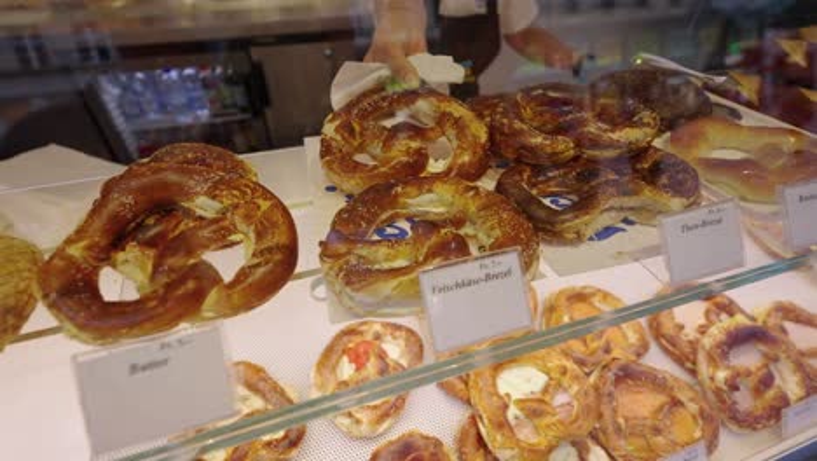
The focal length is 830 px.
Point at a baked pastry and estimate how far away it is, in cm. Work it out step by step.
Position in the image: (168, 250)
Edge pixels: (42, 290), (288, 213)
Apparent size = sqrt((288 - 42)^2 + (290 - 213)^2) = 258 px
True size: about 18.1 cm
Depth = focal length * true size / apparent size = 830 * 18.1 / 258 = 58.2 cm
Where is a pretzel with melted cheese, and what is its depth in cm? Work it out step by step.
Position in the image: (428, 241)
Edge pixels: (322, 266), (517, 210)
Apparent size = sqrt((517 - 322)^2 + (266 - 210)^2) = 203 px
True size: about 15.0 cm
Depth = focal length * true size / apparent size = 830 * 15.0 / 203 = 61.3 cm
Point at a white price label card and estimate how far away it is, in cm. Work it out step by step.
Position in the image: (154, 388)
Edge pixels: (82, 409), (227, 365)
Apparent size = sqrt((227 - 82)^2 + (409 - 365)^2) = 152 px
True size: about 8.5 cm
Depth = focal length * true size / apparent size = 830 * 8.5 / 152 = 46.4 cm
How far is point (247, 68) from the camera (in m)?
0.86
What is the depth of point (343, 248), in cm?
59.9
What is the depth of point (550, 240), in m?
0.68
